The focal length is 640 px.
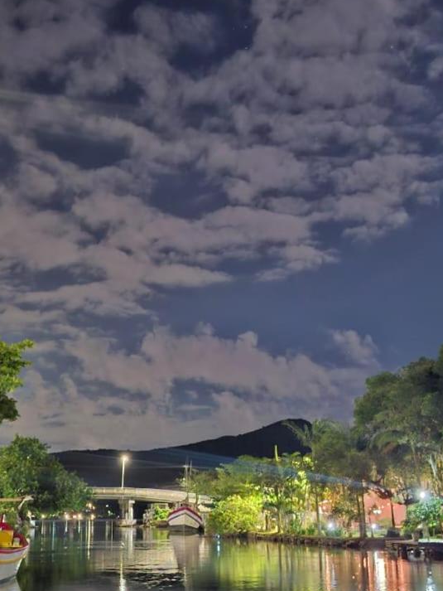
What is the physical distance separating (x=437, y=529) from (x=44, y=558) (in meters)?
38.8

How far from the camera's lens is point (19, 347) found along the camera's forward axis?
2257 centimetres

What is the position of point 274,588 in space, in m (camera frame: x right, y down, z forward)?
(2.79, 15.54, 33.31)

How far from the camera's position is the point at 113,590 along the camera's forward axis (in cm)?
3279

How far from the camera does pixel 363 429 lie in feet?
223

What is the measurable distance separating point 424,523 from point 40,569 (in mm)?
36244

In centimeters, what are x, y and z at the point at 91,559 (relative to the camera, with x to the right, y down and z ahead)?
(-1148, 2345, 5436)

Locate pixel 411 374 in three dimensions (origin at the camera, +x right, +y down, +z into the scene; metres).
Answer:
(16.37, 7.03, 57.31)

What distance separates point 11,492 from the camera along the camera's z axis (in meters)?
63.2

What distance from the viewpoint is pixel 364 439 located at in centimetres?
6964

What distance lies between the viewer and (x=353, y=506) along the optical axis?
7455cm

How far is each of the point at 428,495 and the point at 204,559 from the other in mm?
23760

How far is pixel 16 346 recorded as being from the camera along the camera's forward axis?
22.5 m

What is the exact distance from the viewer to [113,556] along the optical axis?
59.5 meters

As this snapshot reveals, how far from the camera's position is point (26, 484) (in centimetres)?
7163
